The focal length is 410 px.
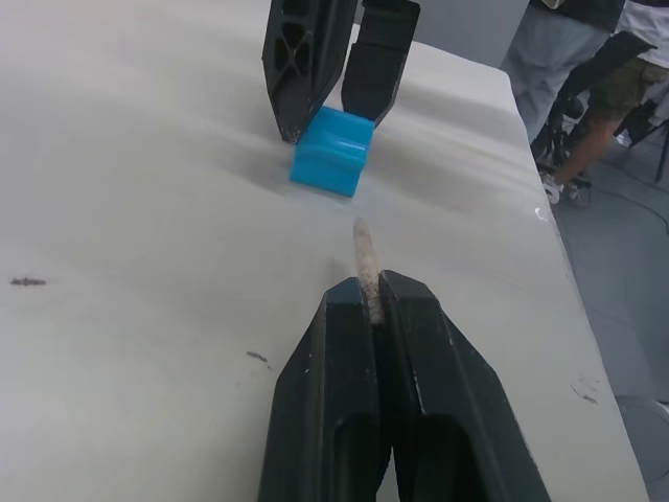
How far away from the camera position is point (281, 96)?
0.15 metres

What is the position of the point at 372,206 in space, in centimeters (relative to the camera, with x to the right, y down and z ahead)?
(1.6, -1.8, 17.2)

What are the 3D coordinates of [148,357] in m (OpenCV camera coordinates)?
(-0.044, 0.025, 0.097)

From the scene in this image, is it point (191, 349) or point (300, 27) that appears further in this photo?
point (300, 27)

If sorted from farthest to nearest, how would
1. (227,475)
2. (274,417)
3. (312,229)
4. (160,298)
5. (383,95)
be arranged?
(383,95) > (312,229) > (160,298) > (227,475) > (274,417)

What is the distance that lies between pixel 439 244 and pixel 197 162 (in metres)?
0.10

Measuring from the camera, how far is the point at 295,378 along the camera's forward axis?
0.07 meters

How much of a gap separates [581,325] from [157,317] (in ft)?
0.46

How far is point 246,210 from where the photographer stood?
148mm

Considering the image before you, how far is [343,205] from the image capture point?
166 millimetres

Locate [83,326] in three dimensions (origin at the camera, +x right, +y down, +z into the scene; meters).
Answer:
(-0.060, 0.018, 0.099)

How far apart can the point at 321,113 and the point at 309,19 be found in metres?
0.04

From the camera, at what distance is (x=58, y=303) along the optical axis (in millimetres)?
102

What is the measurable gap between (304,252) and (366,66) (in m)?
0.10

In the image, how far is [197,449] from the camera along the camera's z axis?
0.08 meters

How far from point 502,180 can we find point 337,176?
112mm

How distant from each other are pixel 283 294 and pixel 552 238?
0.14m

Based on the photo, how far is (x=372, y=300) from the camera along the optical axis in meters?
0.09

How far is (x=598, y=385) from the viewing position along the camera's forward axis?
4.88 inches

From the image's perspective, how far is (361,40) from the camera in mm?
183

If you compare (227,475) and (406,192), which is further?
(406,192)

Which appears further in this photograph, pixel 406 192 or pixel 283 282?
pixel 406 192

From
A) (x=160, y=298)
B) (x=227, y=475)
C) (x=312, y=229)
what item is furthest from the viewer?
(x=312, y=229)
